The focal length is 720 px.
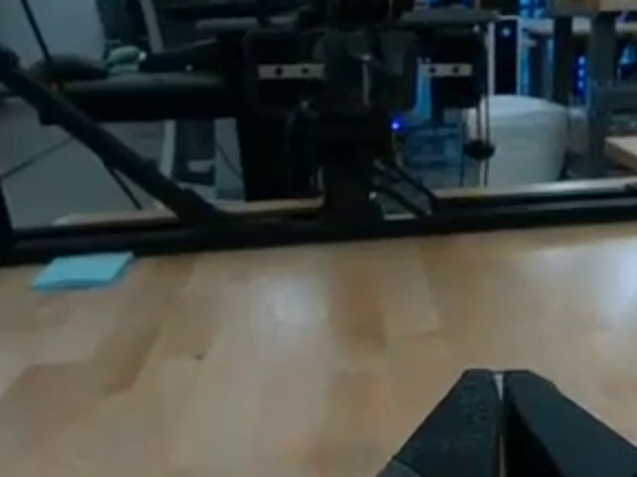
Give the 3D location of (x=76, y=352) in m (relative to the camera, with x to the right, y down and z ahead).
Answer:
(-0.177, 0.086, 0.565)

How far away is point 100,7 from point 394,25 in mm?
5238

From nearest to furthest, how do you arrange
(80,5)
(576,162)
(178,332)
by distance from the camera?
(178,332), (576,162), (80,5)

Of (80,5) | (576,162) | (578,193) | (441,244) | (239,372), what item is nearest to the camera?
(239,372)

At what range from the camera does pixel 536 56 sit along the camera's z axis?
11.685ft

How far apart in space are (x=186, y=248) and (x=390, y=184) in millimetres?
219

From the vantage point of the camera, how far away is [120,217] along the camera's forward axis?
2.789 feet

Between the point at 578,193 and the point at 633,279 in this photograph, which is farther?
the point at 578,193

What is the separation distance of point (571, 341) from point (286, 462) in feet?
0.746

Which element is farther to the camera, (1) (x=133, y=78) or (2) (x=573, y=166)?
(2) (x=573, y=166)

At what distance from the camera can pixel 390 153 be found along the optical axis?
0.750 meters

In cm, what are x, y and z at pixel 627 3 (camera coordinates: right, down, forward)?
(99.5, -76.3, 222.6)

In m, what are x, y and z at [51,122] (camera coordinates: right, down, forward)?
(-0.247, -0.109, 0.730)

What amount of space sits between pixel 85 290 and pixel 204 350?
194 millimetres

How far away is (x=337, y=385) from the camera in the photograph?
1.552 feet

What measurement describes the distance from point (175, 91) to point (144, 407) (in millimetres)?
768

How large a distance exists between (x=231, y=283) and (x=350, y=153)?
18.1 cm

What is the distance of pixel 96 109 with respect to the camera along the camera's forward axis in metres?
1.163

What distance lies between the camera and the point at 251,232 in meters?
0.759

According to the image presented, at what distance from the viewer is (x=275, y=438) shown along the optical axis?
16.59 inches

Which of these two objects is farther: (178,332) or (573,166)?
(573,166)

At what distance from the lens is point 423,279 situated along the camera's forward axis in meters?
0.636

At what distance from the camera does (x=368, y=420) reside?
0.427 meters
